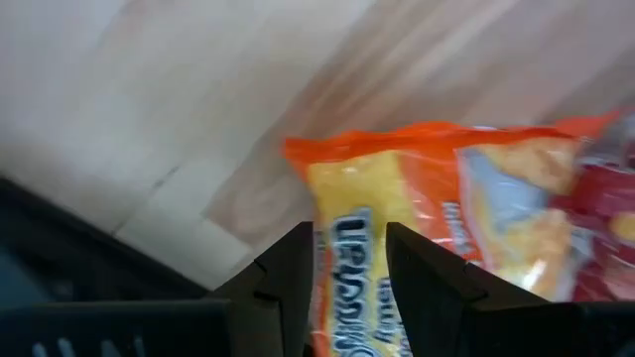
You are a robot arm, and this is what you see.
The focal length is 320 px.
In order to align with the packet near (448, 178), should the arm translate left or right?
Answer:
right
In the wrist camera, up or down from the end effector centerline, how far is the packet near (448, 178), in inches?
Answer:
up: 0.7
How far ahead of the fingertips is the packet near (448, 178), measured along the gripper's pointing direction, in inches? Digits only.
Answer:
0.4
